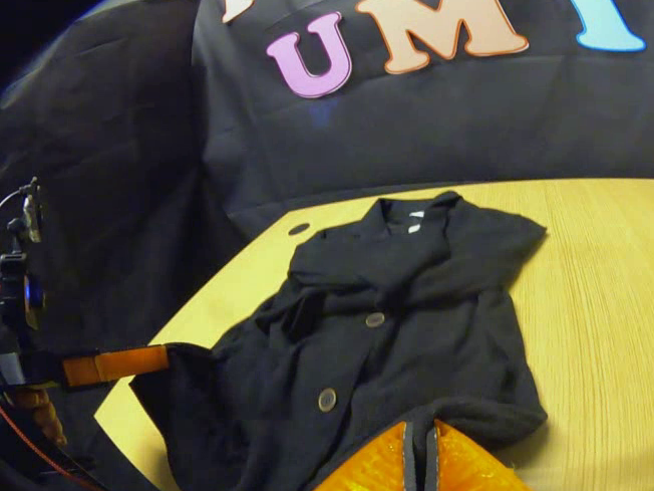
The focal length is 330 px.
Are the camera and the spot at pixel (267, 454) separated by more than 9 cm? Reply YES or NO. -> YES
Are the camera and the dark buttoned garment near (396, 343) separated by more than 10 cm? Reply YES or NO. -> YES
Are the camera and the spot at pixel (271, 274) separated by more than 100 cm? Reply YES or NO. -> NO
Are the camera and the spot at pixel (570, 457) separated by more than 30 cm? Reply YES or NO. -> NO
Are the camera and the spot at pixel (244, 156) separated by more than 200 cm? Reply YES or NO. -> NO
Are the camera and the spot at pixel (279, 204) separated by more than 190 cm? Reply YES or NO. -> NO
